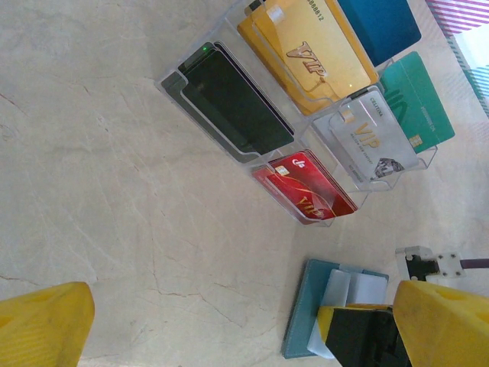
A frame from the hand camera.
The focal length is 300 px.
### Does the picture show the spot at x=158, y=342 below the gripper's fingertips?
Yes.

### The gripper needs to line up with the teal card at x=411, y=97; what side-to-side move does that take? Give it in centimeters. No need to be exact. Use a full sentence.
Laterally, the teal card at x=411, y=97 lies away from the gripper tips by 13 centimeters to the right.

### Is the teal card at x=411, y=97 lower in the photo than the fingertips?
No.

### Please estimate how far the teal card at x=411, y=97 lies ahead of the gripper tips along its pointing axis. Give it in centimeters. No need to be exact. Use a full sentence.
The along-axis distance from the fingertips to the teal card at x=411, y=97 works out to 17 centimeters.

